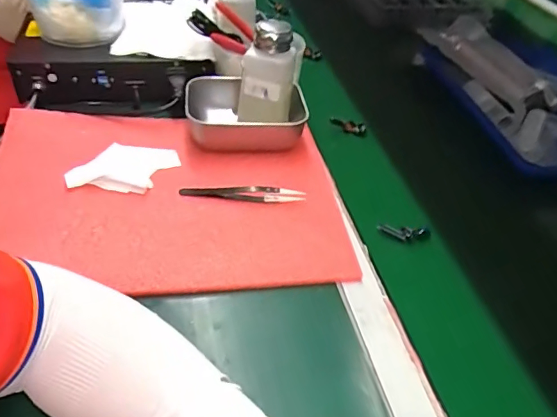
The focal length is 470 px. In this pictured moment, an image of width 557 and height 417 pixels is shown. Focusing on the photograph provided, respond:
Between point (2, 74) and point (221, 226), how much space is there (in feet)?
2.098

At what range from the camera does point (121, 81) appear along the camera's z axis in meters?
0.565

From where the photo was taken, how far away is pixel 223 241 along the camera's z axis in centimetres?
43.1

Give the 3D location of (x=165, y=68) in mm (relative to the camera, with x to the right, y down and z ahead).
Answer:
(-138, -169, 568)

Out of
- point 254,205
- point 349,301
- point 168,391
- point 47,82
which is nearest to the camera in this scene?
point 168,391

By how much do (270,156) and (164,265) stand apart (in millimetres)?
187

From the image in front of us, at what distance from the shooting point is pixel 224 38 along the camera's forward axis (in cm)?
58.5

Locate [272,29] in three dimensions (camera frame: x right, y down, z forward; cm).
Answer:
(-0.7, -18.2, 47.8)

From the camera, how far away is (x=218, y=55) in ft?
1.929

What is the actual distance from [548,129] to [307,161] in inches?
13.38

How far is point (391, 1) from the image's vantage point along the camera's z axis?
3.019 feet

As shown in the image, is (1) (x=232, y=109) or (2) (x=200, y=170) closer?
(2) (x=200, y=170)

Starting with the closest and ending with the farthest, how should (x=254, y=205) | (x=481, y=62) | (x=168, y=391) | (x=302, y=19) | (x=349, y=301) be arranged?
(x=168, y=391) → (x=349, y=301) → (x=254, y=205) → (x=481, y=62) → (x=302, y=19)

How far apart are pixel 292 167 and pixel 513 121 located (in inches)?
12.47

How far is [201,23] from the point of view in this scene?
0.556 meters

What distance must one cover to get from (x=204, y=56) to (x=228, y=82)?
0.051 metres

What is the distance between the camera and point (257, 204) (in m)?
0.470

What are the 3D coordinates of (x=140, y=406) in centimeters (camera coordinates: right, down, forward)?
(-8.0, 11.5, 26.9)

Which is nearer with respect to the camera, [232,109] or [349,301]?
[349,301]

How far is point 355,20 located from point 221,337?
73.2 cm

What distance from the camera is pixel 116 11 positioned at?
596 mm

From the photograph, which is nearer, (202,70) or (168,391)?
(168,391)

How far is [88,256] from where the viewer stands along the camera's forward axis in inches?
16.17
